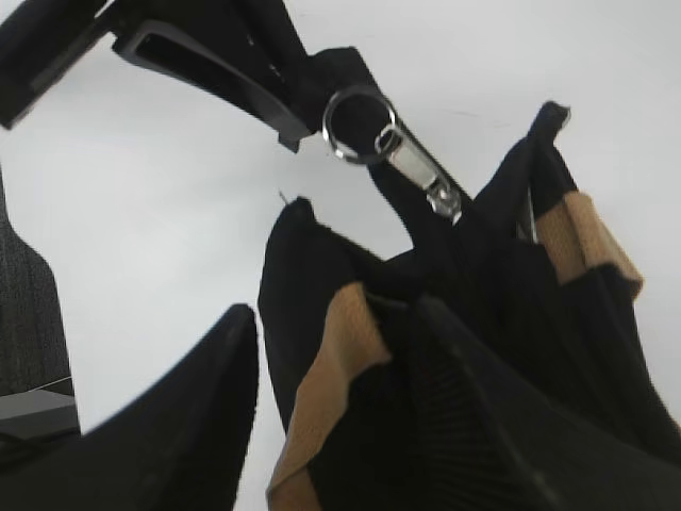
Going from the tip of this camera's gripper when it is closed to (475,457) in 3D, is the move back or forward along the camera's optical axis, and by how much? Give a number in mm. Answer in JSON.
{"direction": "back", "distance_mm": 42}

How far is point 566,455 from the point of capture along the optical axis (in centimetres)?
6.5

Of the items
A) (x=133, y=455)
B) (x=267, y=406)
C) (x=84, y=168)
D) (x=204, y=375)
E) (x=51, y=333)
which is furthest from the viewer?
(x=51, y=333)

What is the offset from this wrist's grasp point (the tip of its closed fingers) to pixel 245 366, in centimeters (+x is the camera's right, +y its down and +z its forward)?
(-1.8, 0.1, -1.7)

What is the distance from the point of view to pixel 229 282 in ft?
1.213

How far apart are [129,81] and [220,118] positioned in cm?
9.1

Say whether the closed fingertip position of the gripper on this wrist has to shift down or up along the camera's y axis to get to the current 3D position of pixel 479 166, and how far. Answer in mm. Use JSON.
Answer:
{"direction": "up", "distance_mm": 79}

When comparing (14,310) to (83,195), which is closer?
(83,195)

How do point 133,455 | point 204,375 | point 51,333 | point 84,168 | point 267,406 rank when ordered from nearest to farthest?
point 133,455, point 204,375, point 267,406, point 84,168, point 51,333

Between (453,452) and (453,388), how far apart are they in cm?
1.2

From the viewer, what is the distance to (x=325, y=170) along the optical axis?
405 millimetres

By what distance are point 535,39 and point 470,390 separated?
442mm

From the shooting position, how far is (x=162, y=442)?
0.068 metres

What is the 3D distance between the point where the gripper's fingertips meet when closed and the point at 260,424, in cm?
23.7

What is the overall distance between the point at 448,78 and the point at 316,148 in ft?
0.423

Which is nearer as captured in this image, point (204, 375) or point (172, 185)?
point (204, 375)

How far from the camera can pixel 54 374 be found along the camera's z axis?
1079 mm

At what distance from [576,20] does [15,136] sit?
0.483 metres

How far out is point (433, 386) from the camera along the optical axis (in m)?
0.104

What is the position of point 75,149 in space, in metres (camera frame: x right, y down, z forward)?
(-0.214, -0.069, 0.420)

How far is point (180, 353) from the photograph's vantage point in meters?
0.350

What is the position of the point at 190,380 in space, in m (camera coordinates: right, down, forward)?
(-0.025, 0.023, 0.085)

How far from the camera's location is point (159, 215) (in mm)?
394

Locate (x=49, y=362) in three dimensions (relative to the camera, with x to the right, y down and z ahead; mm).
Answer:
(-606, 261, 1089)

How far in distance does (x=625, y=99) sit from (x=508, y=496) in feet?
1.444

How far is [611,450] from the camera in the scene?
0.218 ft

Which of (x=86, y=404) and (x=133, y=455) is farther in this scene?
(x=86, y=404)
